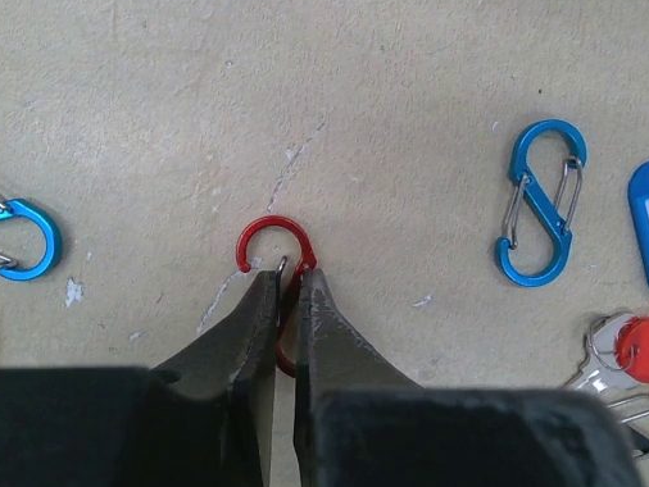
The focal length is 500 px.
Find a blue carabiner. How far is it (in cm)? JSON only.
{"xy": [527, 187], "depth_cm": 15.2}
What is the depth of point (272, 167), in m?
0.152
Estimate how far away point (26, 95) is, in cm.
14.6
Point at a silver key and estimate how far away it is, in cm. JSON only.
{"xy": [599, 373], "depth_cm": 16.1}
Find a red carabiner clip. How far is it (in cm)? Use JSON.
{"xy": [308, 260], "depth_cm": 15.3}
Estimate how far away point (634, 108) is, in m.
0.156
